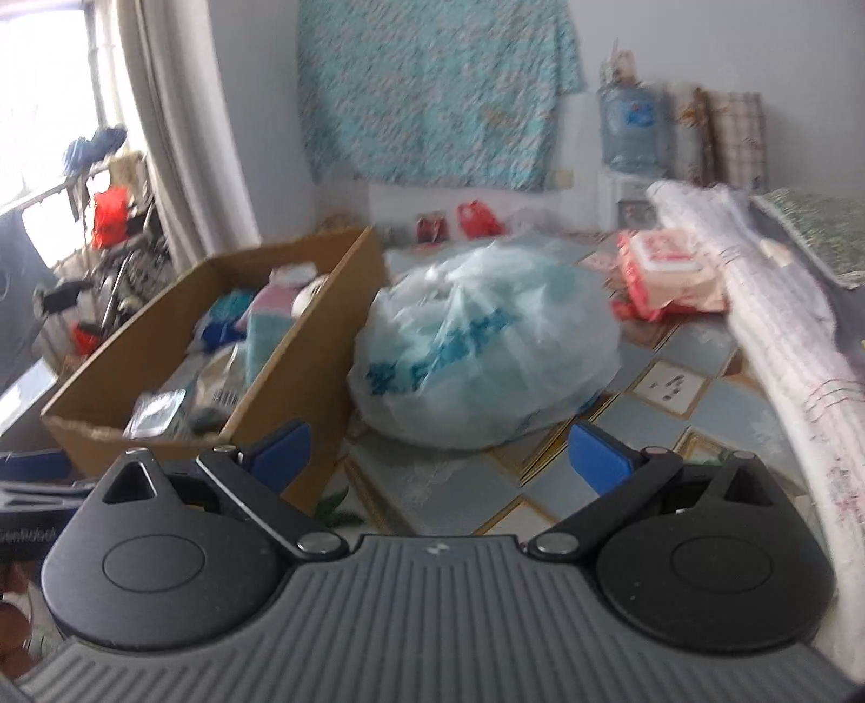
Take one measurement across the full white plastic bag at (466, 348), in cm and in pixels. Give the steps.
Physical span: about 22.9 cm
Endpoints: (350, 391), (608, 297)
Apparent span = sqrt((608 - 350)^2 + (391 - 297)^2) = 275 px
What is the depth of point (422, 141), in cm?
177.4
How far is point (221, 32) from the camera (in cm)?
119.5
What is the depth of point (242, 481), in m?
0.07
